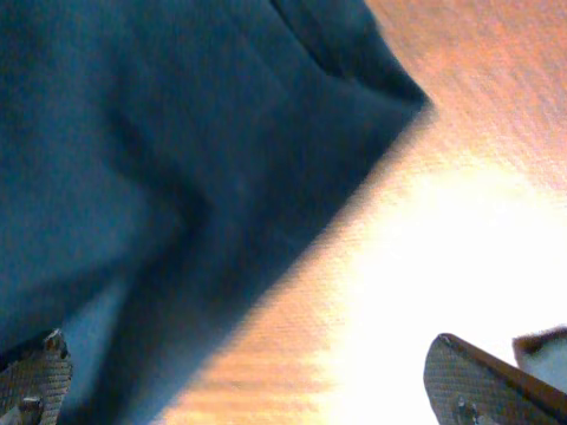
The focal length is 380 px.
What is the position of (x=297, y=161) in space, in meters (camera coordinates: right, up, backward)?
(0.005, 0.020, -0.148)

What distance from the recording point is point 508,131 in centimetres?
14.5

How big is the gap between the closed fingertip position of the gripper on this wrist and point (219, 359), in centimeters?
8.3

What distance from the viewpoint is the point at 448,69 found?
5.51 inches

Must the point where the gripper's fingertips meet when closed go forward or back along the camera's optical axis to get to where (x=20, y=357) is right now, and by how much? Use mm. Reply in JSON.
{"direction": "back", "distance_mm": 23}

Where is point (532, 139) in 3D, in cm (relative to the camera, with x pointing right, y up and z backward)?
(8.9, 2.6, -14.6)

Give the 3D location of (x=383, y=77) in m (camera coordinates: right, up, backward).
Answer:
(0.035, 0.048, -0.140)

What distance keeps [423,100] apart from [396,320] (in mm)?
87

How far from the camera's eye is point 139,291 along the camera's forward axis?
6.37 inches

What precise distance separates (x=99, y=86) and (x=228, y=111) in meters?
0.051

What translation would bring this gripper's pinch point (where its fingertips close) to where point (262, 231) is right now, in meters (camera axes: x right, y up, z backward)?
(0.001, 0.027, -0.060)

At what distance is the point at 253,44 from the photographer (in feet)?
0.455

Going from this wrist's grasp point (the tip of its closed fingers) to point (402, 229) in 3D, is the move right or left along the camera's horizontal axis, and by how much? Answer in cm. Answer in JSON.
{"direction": "right", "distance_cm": 5.5}

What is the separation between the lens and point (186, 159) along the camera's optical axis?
14.7 centimetres

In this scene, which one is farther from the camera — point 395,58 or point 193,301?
point 193,301

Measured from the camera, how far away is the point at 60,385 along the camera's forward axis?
0.287ft

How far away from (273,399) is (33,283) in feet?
0.391

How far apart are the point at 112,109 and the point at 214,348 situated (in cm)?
10.9

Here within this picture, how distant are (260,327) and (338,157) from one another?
79mm

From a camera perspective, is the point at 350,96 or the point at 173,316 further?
the point at 173,316

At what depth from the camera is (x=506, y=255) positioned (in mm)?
156

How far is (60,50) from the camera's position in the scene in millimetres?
137

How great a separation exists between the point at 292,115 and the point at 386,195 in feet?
0.155

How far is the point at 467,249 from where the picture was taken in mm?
155
